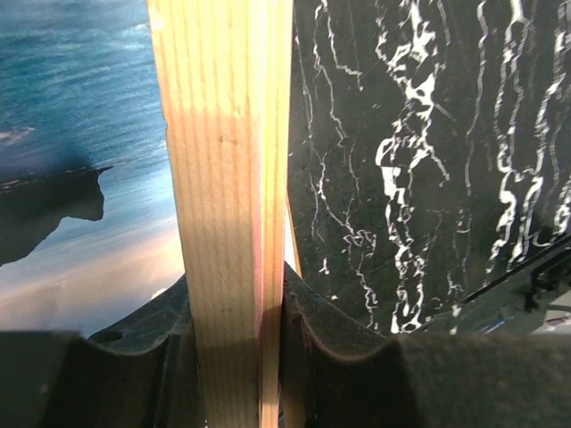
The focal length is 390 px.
Operator: Work out how far the spot at (336,407) is from the camera's viewpoint. Roughly is fine. Answer in a sentence.
Robot: The distance from the camera to the spot at (336,407) comes out to 0.05 meters.
Operator: What depth would a depth sensor at the camera report for the spot at (306,142)? Roughly is fine. Answer in a sentence.
Robot: Measured from the camera, the spot at (306,142) is 0.25 meters away.
Operator: distance the spot at (306,142) and the spot at (336,407)
Roughly is fine. Answer in a sentence.
Robot: The distance of the spot at (306,142) from the spot at (336,407) is about 0.21 meters.
Operator: What's the camera's distance to the spot at (506,185)? Roughly is fine. Answer in a sentence.
Robot: The spot at (506,185) has a depth from the camera of 0.39 meters.
Operator: Which lies at a shorter distance from the camera: the spot at (253,368) or the spot at (1,216)? Answer in a sentence.
Robot: For the spot at (253,368) versus the spot at (1,216), closer to the camera is the spot at (253,368).
Operator: So how far away from us is the spot at (403,279) in this picture? Roughly is fine. Answer in a sentence.
Robot: Relative to the camera, the spot at (403,279) sits at a depth of 0.36 meters.
Operator: Looking at this photo, what's the depth of the spot at (248,213)? Roughly is fine. Answer in a sentence.
Robot: From the lens, the spot at (248,213) is about 0.07 meters away.
